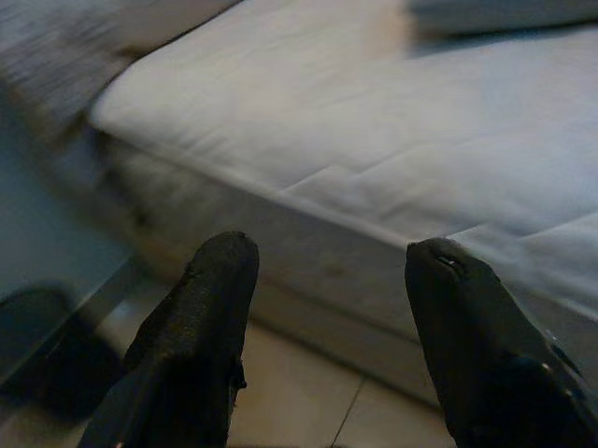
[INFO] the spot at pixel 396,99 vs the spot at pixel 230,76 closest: The spot at pixel 396,99
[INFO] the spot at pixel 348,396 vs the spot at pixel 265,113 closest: The spot at pixel 265,113
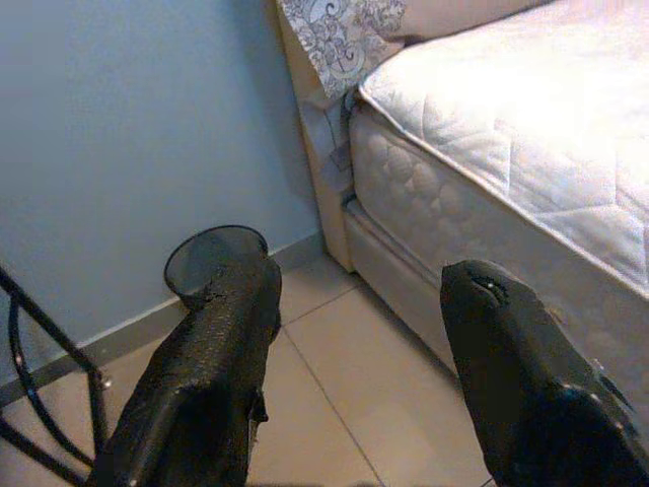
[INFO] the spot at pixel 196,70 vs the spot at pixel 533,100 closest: The spot at pixel 533,100
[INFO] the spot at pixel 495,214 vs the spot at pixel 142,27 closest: The spot at pixel 495,214
